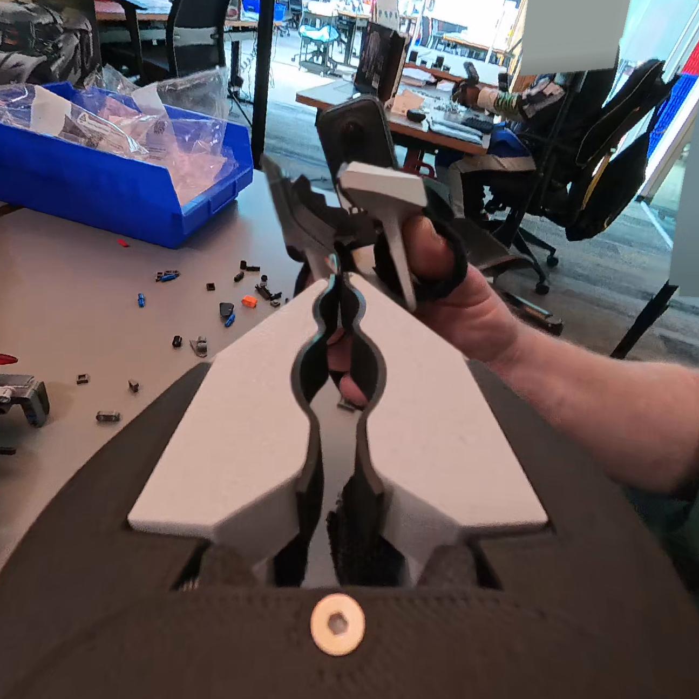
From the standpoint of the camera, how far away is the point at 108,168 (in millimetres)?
444

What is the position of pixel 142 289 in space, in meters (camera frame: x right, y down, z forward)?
(-0.215, -0.065, 0.441)

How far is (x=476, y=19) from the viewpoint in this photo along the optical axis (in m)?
4.708

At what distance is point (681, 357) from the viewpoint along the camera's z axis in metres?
2.045

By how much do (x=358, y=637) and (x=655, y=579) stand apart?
4.0 centimetres

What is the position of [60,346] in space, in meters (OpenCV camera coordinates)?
(-0.246, -0.005, 0.363)

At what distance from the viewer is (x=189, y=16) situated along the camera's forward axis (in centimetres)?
198.3

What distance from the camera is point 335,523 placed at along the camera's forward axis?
0.298 meters

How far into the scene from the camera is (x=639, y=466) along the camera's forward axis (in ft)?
1.022

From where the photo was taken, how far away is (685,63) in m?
3.663

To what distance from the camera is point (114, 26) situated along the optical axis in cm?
205.3

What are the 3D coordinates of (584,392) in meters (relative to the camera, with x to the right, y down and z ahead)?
(0.157, 0.027, 0.299)

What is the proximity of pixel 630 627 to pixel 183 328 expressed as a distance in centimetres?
40.6

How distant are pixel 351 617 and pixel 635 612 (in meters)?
0.035

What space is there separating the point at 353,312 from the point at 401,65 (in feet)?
6.116

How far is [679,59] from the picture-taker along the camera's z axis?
3.702 m

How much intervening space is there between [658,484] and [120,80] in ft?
2.472
